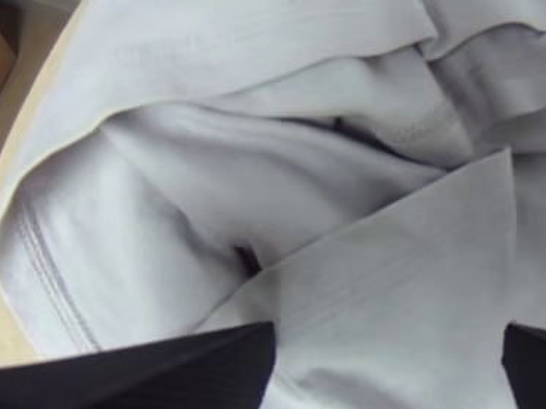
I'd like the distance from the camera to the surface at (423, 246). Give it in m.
0.126 m
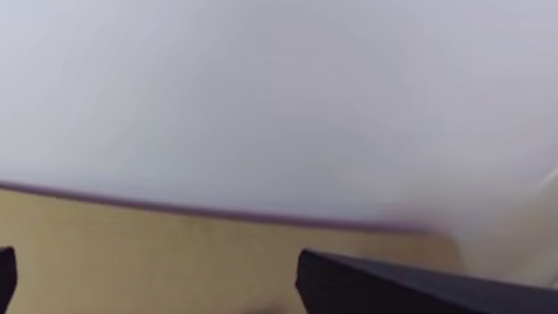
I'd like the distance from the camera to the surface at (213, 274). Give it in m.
0.595 m
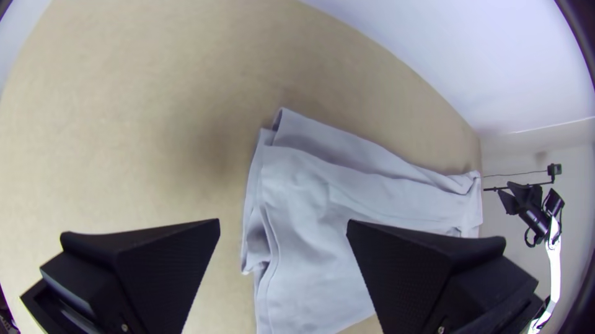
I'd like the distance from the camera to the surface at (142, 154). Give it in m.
0.127 m
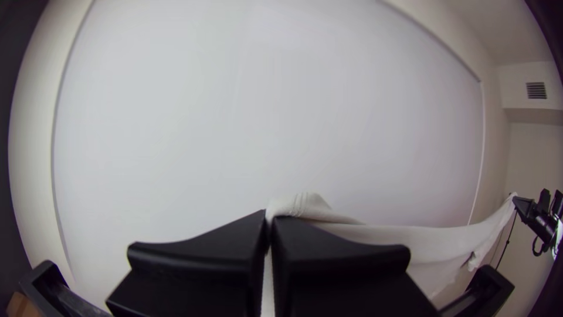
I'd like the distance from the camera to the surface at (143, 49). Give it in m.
0.378 m
